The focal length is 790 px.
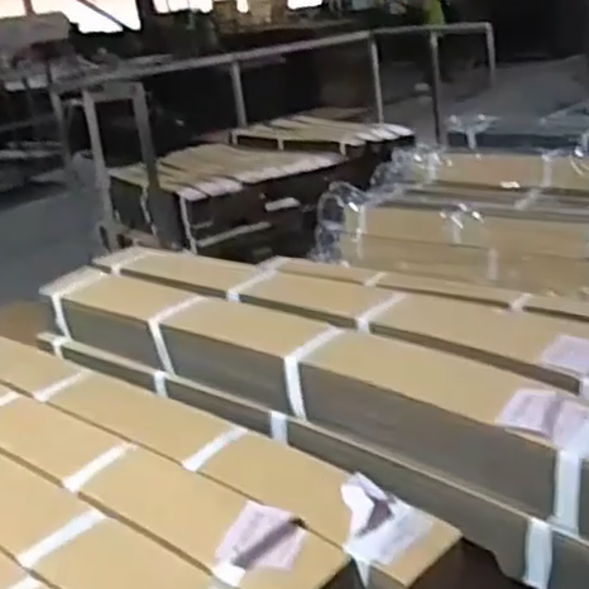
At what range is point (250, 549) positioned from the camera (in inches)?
29.45

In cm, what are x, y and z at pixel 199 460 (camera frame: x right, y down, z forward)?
(-10.5, 18.4, 90.3)

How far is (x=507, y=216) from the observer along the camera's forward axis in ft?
5.244

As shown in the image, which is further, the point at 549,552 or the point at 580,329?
the point at 580,329

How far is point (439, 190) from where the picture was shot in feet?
6.189

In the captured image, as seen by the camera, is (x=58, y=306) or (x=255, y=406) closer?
(x=255, y=406)

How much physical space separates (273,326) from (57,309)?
38.3 cm

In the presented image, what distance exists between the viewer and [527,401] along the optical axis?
78.1cm

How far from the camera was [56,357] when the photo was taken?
4.335 feet

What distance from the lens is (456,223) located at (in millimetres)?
1638

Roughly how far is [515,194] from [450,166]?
0.702 feet

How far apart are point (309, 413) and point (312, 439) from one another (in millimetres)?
37

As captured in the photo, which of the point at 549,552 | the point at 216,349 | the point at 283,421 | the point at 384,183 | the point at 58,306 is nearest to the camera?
the point at 549,552

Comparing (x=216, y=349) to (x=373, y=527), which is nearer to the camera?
(x=373, y=527)

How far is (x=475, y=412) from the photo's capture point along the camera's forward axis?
78.5 cm

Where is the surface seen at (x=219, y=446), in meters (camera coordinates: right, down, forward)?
(-0.083, 0.169, 0.901)

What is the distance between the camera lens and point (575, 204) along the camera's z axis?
5.355ft

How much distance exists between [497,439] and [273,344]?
37.0 centimetres

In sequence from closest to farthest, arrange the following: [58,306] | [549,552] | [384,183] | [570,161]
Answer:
[549,552] → [58,306] → [570,161] → [384,183]

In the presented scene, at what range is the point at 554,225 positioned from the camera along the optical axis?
5.043 ft

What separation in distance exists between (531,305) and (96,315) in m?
0.730

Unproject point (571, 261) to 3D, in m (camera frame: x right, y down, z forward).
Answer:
(0.544, -0.065, 1.527)

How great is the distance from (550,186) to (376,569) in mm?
1247
